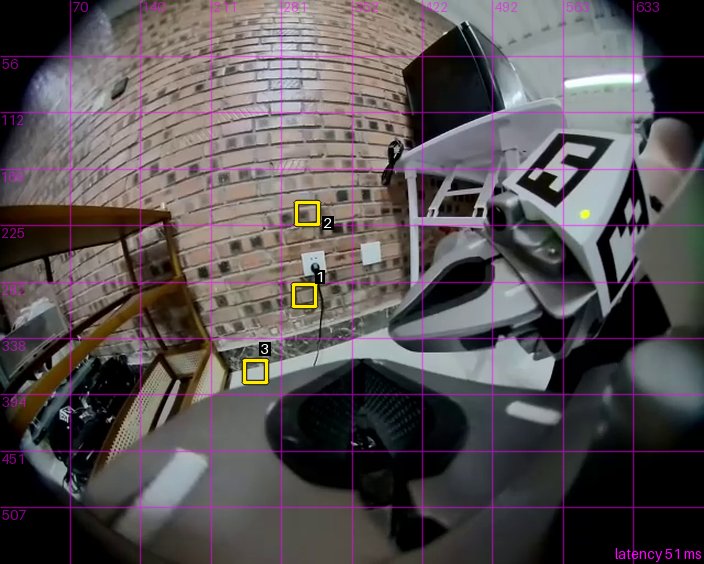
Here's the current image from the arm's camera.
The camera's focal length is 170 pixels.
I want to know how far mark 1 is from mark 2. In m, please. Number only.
0.313
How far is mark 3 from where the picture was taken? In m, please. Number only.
0.591
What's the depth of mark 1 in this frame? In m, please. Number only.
0.637
